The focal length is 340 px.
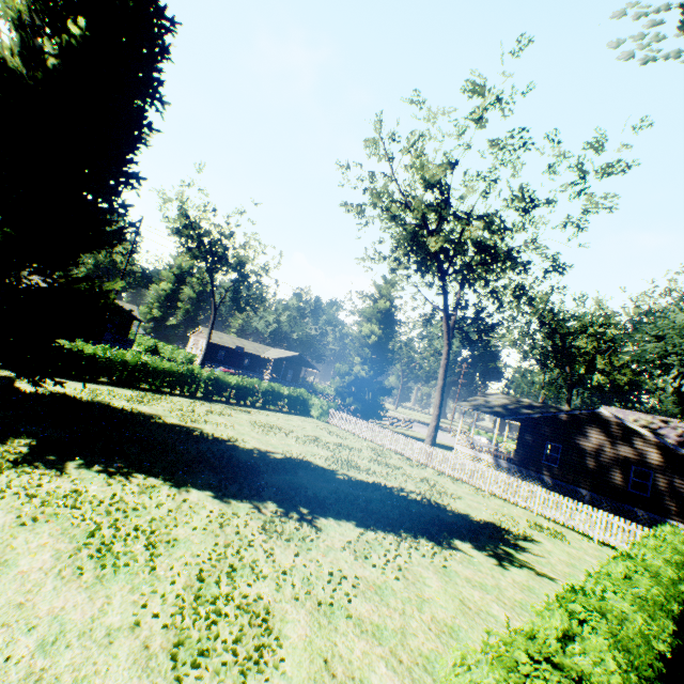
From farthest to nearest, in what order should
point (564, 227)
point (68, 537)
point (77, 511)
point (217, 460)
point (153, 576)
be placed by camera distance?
point (564, 227) → point (217, 460) → point (77, 511) → point (68, 537) → point (153, 576)

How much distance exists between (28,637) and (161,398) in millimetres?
18556

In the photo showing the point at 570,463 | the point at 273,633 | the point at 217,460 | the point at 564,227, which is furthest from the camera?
the point at 570,463

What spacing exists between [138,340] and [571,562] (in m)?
67.9

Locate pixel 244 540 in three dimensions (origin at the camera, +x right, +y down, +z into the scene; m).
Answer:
(-2.19, 4.45, 7.68)

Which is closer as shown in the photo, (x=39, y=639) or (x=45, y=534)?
(x=39, y=639)

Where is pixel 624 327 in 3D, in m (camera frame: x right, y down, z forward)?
(33.50, -1.71, 40.53)

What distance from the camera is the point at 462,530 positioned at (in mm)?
11938

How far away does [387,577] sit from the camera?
25.3 ft

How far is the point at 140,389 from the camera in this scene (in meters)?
22.2

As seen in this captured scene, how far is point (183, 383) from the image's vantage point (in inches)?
965

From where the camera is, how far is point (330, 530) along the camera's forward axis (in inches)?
367

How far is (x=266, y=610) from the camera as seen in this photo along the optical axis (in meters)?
5.63

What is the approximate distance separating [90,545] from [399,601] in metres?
5.96

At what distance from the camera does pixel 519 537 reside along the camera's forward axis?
43.0ft

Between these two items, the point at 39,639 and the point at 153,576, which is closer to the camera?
the point at 39,639

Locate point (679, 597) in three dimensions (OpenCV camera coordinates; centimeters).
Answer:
(690, 524, 700)

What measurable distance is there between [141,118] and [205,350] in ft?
111

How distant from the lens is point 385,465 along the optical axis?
1908 cm

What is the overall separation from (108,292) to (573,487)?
2975 cm

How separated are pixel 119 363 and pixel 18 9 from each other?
55.1 feet

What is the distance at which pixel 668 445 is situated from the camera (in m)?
20.6

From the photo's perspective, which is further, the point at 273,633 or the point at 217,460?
the point at 217,460
